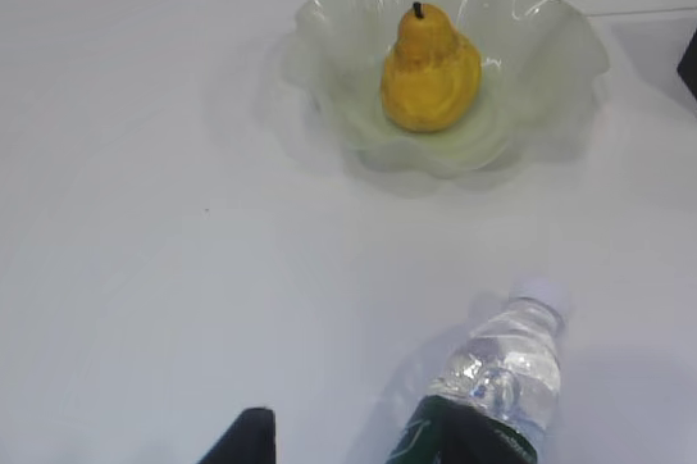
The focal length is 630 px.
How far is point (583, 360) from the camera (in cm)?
35.3
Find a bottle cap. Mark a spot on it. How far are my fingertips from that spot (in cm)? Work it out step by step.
Where the fingertips would meet: pixel (358, 452), depth ~ 12.0 cm
Bottle cap: pixel (541, 289), depth ~ 33.2 cm
Ahead = object depth - fingertip depth = 33.2 - 12.0 = 21.2 cm
Right of the fingertips ~ 10.0 cm
Down from the fingertips ~ -3.0 cm
Straight-line distance = sqrt(ahead**2 + right**2 + down**2) = sqrt(21.2**2 + 10.0**2 + (-3.0)**2) = 23.6 cm
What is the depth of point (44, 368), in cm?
35.4
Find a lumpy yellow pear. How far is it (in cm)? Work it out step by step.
Location: (432, 69)
Edge pixels: (388, 55), (477, 90)
Apparent size = sqrt((477 - 388)**2 + (90 - 55)**2) = 96 px
Actual size ~ 6.5 cm
Distance = focal length * actual size / apparent size = 630 * 6.5 / 96 = 42.7 cm
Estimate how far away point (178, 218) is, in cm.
41.6
